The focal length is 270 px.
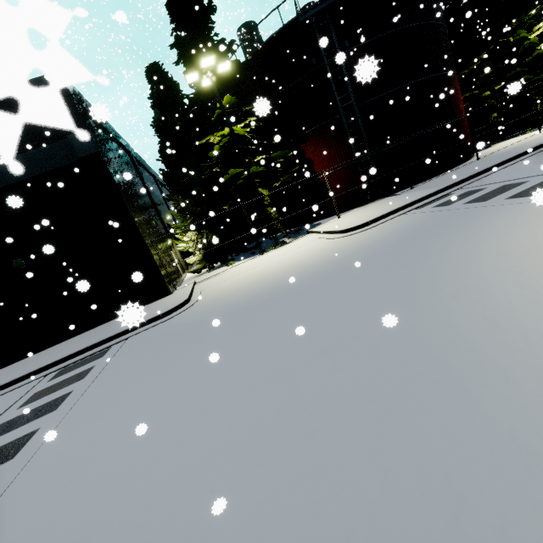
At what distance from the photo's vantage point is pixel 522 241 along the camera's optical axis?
512cm

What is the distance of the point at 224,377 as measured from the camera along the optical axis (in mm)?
4656

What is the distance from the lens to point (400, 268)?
6152 millimetres

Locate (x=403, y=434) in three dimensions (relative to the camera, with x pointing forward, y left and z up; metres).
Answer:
(2.49, -1.21, -1.50)

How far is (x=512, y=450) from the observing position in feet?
6.68

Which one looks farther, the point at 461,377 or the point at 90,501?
the point at 90,501

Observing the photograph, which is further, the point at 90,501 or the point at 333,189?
the point at 333,189

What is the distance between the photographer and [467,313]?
3.74 m

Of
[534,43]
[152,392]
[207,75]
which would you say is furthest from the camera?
[534,43]

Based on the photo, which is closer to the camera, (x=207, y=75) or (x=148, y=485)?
(x=148, y=485)

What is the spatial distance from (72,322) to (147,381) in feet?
34.9

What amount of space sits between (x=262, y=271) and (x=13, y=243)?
38.1 ft

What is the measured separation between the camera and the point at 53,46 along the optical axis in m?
0.22

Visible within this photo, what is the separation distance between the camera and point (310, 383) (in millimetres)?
3666

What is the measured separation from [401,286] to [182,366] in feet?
15.7

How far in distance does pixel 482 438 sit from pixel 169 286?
45.8ft

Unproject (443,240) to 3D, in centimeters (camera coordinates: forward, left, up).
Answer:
(679, -430, 77)

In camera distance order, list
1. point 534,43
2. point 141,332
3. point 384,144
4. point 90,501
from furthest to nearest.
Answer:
point 534,43 > point 384,144 > point 141,332 > point 90,501

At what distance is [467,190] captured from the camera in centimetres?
1113

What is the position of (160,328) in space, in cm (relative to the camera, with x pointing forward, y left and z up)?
(948, 387, -200)

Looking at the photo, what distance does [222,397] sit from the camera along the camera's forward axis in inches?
163

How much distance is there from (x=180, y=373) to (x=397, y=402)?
165 inches

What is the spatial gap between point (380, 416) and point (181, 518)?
2.15 meters
